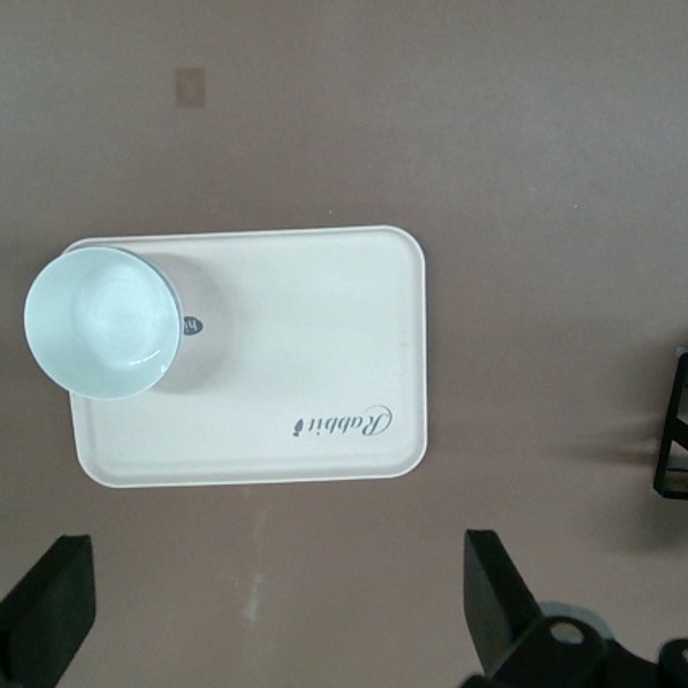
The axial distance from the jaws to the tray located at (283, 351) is 37 cm.
